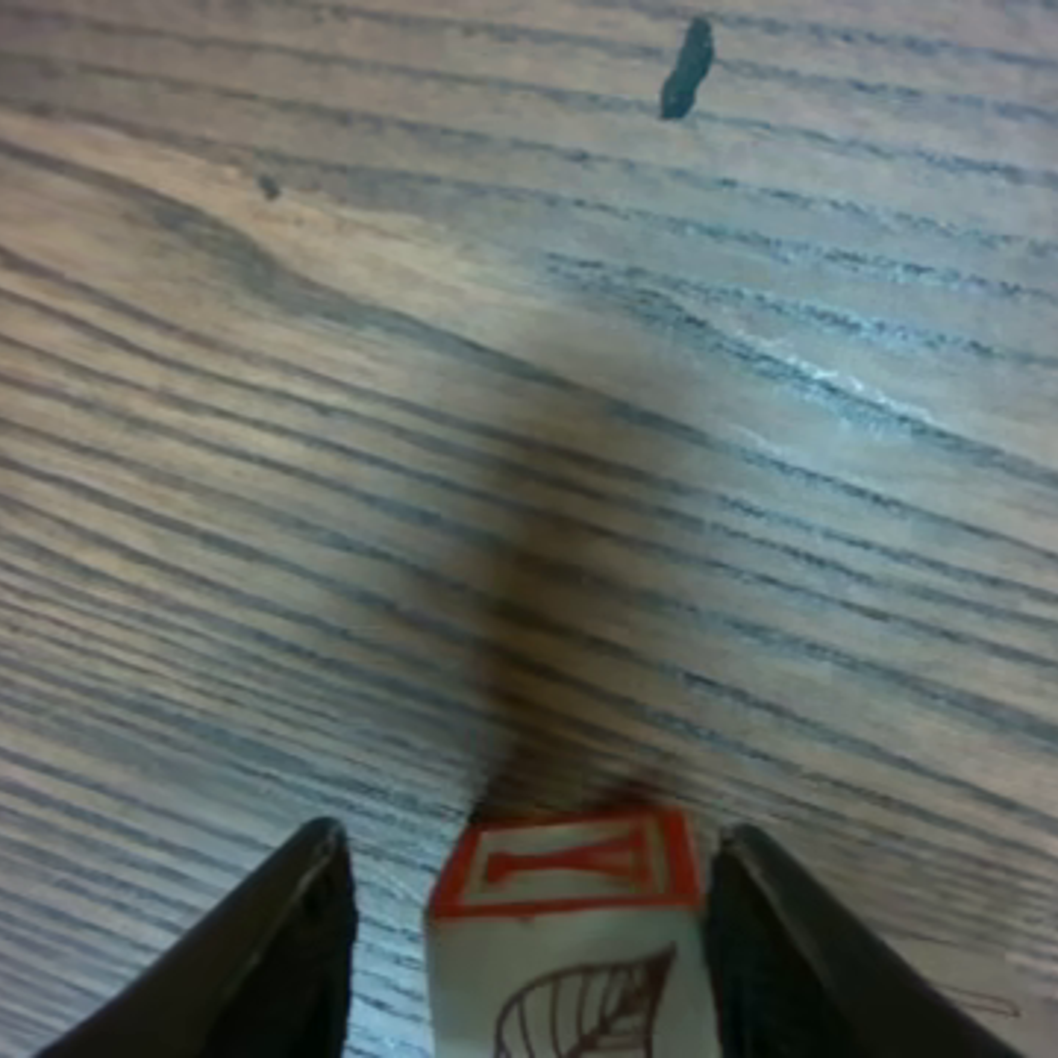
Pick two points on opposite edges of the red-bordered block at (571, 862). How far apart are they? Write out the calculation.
Actual span ~ 2.8 cm
Edges: (445, 870), (692, 856)
Apparent span = sqrt((692 - 445)**2 + (870 - 856)**2) = 247 px
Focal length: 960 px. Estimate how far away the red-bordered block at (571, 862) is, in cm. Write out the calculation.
Distance = focal length * actual span / apparent span = 960 * 2.8 / 247 = 10.9 cm
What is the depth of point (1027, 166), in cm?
12.0
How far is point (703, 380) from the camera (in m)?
0.124
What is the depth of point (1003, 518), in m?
0.121
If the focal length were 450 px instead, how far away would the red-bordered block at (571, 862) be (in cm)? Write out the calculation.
Distance = focal length * actual span / apparent span = 450 * 2.8 / 247 = 5.1 cm
